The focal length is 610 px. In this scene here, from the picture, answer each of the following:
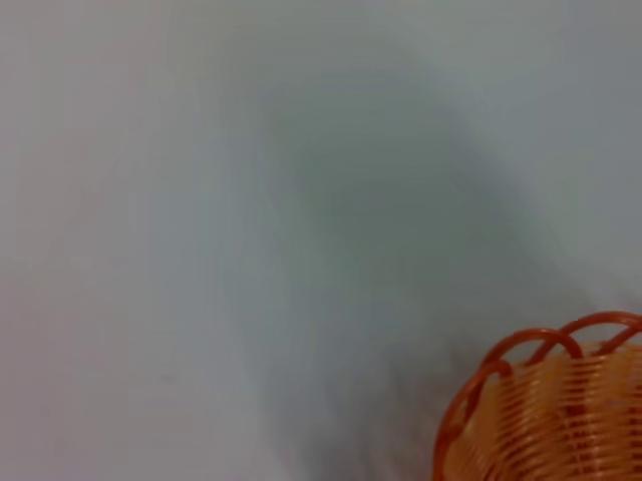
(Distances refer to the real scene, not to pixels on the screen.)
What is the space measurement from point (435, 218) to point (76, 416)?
0.156 metres

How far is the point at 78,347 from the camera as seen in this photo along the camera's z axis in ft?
0.676

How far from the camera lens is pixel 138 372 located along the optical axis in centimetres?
20.5

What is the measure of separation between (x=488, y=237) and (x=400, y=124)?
6.6cm

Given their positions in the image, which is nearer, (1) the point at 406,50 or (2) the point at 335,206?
(2) the point at 335,206

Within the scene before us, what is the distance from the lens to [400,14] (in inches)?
12.55

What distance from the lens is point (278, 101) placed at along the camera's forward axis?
27.4 centimetres

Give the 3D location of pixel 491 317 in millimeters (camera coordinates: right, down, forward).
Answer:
(70, 29, 242)

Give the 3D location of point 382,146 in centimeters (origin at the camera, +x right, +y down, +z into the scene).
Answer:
(3.0, -4.3, 27.2)

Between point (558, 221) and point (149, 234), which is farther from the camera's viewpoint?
point (558, 221)

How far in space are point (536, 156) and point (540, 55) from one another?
0.070 meters

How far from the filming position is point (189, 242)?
0.762 ft

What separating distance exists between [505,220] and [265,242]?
10.7 centimetres

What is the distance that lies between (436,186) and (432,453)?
11.3cm

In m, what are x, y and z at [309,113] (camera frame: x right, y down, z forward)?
(-0.002, -0.058, 0.274)

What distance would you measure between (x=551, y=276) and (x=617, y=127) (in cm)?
10.4

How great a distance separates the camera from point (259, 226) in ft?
0.791

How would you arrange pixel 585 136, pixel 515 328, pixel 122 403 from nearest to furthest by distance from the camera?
1. pixel 122 403
2. pixel 515 328
3. pixel 585 136

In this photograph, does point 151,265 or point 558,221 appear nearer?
point 151,265

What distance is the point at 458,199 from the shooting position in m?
0.267

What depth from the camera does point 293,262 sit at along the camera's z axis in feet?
0.771

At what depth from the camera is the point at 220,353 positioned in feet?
0.698

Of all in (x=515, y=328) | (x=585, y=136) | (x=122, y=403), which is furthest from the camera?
(x=585, y=136)
